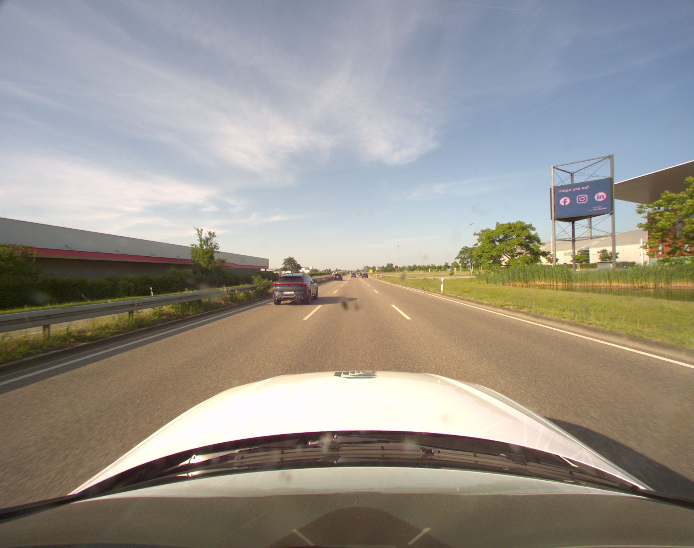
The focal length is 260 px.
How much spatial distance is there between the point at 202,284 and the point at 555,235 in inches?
2244

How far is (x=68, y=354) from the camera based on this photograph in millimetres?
5116

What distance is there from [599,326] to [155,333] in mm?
11437

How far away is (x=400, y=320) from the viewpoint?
8.31m

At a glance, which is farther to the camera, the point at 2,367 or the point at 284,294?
the point at 284,294

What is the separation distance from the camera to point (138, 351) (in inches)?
210

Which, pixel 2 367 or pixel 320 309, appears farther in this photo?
pixel 320 309

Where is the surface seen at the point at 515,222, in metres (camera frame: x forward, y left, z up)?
(39.69, -25.01, 7.55)

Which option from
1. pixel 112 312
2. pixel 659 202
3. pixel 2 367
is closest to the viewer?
pixel 2 367

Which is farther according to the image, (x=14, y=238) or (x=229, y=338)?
(x=14, y=238)

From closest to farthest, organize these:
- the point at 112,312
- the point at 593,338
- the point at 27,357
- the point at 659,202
the point at 27,357 < the point at 593,338 < the point at 112,312 < the point at 659,202

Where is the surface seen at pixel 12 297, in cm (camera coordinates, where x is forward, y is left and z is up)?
(2189, 2860, -205)

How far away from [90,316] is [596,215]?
4807 cm

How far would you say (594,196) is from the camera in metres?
32.4

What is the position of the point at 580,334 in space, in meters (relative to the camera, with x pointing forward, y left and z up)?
(6.27, -5.53, -1.48)

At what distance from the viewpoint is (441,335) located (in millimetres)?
6340

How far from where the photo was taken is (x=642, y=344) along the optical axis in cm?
528

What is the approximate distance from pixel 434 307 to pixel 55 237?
1889 inches

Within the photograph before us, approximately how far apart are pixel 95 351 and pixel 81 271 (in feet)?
150

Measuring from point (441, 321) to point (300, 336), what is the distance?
4.57m

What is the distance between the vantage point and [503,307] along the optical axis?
10.3m

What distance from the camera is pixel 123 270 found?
43.6 m

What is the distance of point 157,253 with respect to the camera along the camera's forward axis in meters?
50.9
